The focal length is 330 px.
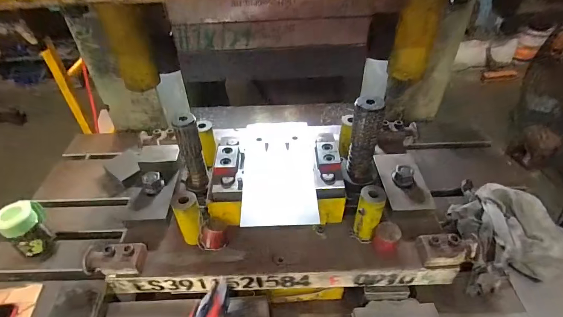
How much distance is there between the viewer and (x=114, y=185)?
86.8 cm

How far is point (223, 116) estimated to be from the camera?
59.15 inches

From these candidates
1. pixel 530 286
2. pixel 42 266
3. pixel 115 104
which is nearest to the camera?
pixel 530 286

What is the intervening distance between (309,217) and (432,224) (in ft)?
0.81

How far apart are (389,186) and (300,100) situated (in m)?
1.41

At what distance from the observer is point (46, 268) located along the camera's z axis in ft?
2.43

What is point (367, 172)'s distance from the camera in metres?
0.60

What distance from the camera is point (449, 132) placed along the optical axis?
106.4cm

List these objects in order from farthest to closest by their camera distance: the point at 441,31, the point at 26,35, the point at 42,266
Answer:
the point at 441,31
the point at 42,266
the point at 26,35

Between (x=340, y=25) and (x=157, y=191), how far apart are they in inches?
18.20

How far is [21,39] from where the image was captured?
0.32 meters

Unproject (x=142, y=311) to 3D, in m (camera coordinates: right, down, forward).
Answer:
(-0.217, 0.240, 0.503)

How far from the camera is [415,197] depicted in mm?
625

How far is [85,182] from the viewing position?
92.5cm

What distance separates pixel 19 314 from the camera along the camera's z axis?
23.79 inches

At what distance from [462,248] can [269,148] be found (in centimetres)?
36.0

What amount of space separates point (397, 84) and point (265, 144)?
552 millimetres

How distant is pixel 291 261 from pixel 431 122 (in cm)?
76.0

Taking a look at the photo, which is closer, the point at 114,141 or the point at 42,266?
the point at 42,266

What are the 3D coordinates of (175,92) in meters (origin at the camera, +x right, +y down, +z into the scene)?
(-0.368, -0.227, 1.154)

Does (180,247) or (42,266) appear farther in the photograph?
(42,266)

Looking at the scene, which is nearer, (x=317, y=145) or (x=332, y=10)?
(x=332, y=10)

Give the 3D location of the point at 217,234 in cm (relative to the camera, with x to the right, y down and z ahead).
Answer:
(-11.0, 13.0, 55.6)
